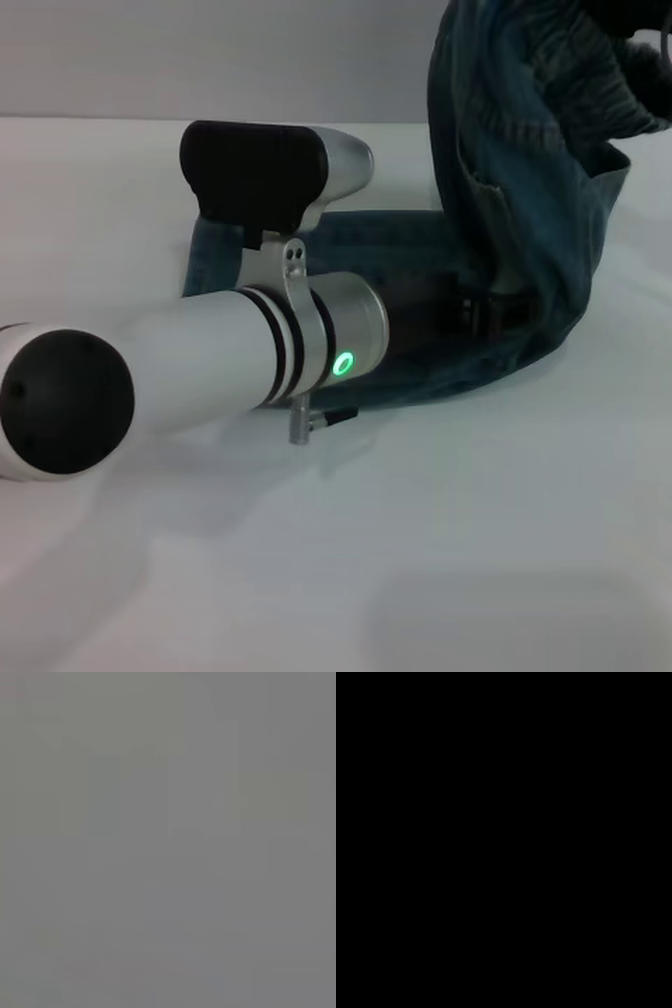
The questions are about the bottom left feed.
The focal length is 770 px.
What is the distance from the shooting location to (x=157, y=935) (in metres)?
0.54

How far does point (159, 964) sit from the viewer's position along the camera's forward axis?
56.5 cm

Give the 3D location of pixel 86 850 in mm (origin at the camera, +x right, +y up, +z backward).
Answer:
(-52, -7, -509)

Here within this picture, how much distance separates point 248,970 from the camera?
0.52 metres

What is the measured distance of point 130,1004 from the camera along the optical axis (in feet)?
2.05

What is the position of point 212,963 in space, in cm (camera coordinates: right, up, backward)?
(3.0, -8.5, -53.2)

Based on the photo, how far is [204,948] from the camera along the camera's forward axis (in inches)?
20.56

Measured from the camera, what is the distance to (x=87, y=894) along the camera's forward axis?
1.797 ft

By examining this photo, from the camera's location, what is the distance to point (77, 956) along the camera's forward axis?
2.003ft

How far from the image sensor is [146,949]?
55.9 centimetres

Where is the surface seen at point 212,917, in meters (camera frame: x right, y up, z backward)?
(0.028, -0.049, -0.491)

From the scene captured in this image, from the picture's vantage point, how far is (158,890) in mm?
503
